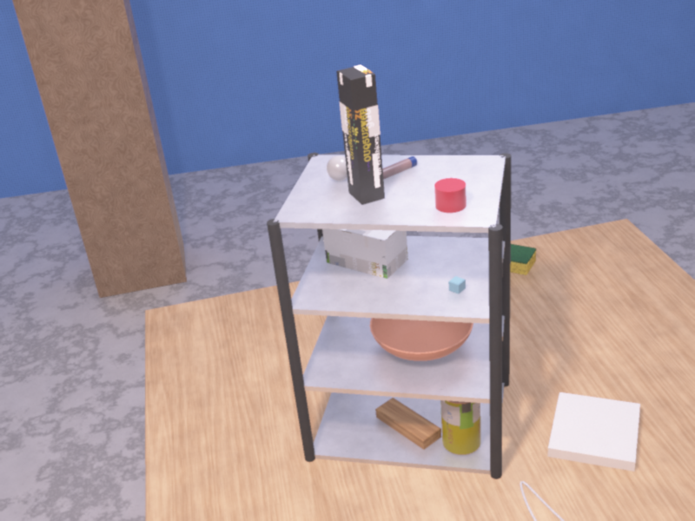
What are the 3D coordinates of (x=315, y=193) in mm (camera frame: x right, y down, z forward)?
(-49, -104, 1296)

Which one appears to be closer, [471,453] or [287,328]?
[287,328]

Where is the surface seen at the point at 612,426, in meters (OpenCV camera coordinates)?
(0.452, 0.284, 1.435)

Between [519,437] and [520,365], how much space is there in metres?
0.20

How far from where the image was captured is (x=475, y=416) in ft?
4.55

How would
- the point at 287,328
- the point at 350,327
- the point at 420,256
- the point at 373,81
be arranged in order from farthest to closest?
1. the point at 350,327
2. the point at 420,256
3. the point at 287,328
4. the point at 373,81

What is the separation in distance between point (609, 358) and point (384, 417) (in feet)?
1.53

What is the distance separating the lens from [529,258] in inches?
74.76

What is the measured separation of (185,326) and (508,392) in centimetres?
72.7

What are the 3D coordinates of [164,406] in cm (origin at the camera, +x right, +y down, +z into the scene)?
(-35.4, 28.3, 162.5)

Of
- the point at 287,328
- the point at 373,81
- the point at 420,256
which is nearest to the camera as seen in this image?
the point at 373,81

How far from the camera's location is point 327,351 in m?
1.46

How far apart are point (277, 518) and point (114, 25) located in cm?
192.9

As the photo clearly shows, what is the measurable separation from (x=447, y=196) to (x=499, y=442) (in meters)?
0.43

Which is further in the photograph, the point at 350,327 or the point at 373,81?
the point at 350,327

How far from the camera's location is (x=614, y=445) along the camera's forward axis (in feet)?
4.58

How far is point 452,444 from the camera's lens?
141.6 centimetres

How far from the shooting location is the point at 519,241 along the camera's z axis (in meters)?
2.04

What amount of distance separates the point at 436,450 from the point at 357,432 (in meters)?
0.15

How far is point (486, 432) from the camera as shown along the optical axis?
1.47 metres

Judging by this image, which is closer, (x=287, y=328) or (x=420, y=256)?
(x=287, y=328)

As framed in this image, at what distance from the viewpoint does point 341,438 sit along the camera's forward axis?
1.49 meters

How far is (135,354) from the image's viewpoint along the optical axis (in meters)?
2.88
